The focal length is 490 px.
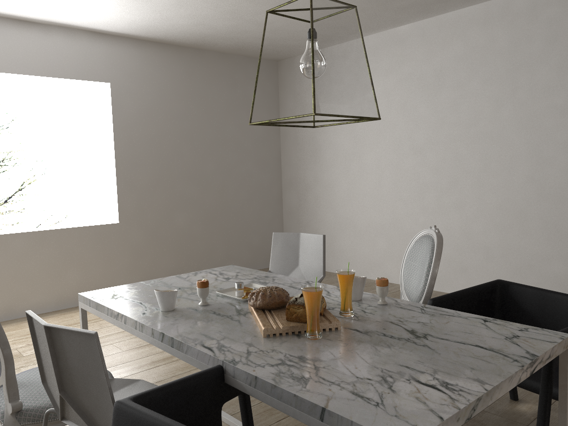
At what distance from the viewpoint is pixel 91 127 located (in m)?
4.71

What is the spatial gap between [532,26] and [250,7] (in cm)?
210

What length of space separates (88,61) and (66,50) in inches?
7.7

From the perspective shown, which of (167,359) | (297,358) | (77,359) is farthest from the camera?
(167,359)

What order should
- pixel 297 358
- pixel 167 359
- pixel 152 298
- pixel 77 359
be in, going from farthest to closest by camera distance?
1. pixel 167 359
2. pixel 152 298
3. pixel 297 358
4. pixel 77 359

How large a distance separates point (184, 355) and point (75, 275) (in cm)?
310

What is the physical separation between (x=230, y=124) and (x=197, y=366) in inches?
160

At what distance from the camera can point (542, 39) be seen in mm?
3563

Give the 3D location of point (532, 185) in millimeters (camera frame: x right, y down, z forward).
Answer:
(1868, -206, 3694)

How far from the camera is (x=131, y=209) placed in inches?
180

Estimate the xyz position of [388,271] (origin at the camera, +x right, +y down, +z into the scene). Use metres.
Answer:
(1.01, 0.57, 4.76)

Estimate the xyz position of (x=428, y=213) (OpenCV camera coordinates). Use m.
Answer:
(1.29, 0.01, 4.38)

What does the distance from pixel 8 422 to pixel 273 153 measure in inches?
173

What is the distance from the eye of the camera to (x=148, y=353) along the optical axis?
3080 millimetres

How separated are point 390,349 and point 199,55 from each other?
13.9ft

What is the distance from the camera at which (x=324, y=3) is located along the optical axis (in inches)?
57.9

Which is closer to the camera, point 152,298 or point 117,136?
point 152,298

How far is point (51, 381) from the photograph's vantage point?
4.66 feet

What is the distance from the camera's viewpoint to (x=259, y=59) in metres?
1.60

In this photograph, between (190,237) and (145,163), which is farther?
(190,237)

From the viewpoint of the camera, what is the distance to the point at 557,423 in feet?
6.88

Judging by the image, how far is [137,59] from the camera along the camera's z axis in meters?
4.56

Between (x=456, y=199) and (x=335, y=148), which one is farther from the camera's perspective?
(x=335, y=148)
